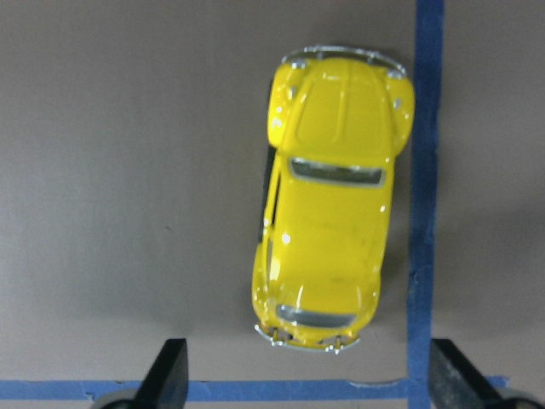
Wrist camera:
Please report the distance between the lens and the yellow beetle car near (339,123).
about 12.2 centimetres
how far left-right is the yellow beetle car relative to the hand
right 0.8 centimetres
